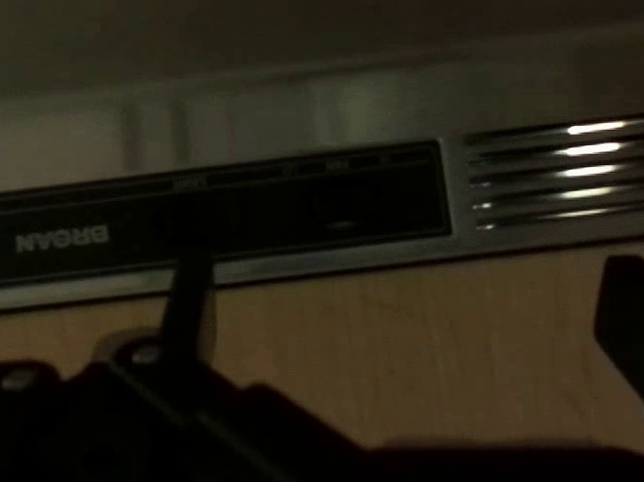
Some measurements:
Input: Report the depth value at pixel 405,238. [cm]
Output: 22.0
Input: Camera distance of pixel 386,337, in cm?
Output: 22.1
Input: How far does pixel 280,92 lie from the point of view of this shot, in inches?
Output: 8.7
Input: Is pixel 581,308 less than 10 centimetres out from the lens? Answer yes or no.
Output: No.
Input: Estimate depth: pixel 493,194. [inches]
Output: 8.7
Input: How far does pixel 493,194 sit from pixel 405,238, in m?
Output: 0.030
